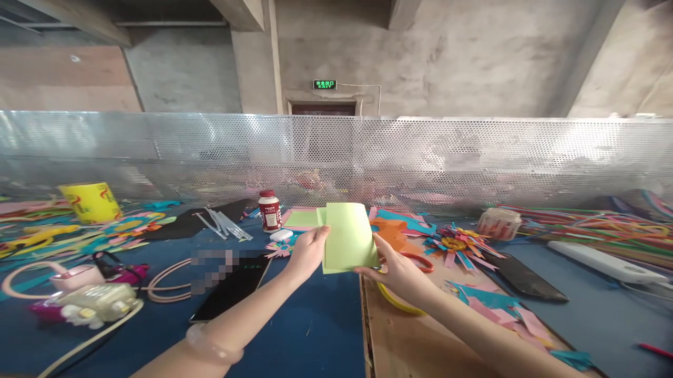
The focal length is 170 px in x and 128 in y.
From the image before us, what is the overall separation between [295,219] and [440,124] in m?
0.703

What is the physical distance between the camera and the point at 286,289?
0.231 m

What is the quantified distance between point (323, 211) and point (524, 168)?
0.832 meters

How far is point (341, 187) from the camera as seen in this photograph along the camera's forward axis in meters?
0.723

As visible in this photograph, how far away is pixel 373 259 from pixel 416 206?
52.6 cm

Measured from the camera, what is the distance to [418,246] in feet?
1.527

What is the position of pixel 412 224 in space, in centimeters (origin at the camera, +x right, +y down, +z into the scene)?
(25.4, 16.7, 57.3)

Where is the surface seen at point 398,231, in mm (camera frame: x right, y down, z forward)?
(186, 180, 517)

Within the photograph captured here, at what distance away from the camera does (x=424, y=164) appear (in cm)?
64.7

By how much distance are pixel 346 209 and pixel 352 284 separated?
19.0 centimetres

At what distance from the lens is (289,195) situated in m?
0.805

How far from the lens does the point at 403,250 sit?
440 mm

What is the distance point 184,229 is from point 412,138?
880 mm

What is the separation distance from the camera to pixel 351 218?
30.5cm

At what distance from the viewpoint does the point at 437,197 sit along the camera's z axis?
0.715 meters

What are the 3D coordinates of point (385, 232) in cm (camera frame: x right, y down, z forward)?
(14.0, 17.6, 49.5)

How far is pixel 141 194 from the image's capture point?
0.891 meters

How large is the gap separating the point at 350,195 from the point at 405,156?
0.997ft
